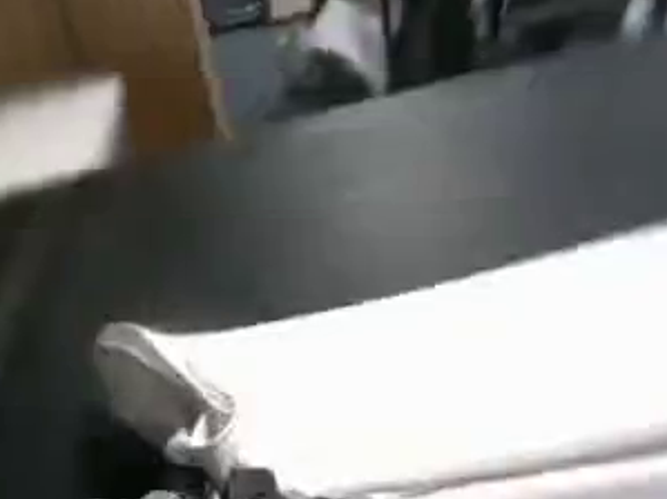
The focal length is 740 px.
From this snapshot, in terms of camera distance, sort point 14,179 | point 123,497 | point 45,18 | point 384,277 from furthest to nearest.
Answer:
point 45,18 > point 14,179 > point 384,277 > point 123,497

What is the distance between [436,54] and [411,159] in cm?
125.7

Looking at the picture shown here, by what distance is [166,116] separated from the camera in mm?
1136

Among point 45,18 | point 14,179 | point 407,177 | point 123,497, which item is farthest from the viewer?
point 45,18

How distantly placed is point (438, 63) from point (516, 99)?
1.17 meters

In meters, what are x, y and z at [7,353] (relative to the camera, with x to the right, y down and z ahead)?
(-0.168, 0.053, 0.355)

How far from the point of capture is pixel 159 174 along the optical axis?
567 millimetres

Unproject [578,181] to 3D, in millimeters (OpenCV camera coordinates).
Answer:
(127, -35, 431)

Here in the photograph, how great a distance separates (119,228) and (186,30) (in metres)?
0.60

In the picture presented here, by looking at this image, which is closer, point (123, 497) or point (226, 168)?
point (123, 497)

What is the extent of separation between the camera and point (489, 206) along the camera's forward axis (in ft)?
1.38

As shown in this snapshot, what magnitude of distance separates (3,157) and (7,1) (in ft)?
2.10

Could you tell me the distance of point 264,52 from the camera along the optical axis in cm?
491.9

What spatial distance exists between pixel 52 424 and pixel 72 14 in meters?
1.15

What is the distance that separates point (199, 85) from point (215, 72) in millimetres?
29

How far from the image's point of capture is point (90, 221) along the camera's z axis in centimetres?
50.5

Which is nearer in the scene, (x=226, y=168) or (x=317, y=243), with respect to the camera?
(x=317, y=243)

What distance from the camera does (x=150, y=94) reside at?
44.76 inches

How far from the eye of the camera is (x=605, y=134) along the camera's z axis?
18.92 inches

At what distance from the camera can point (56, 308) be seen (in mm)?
392

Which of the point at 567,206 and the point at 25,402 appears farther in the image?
the point at 567,206

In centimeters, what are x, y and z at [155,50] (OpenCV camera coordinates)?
(-26.7, -29.8, 109.0)

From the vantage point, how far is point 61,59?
1324mm
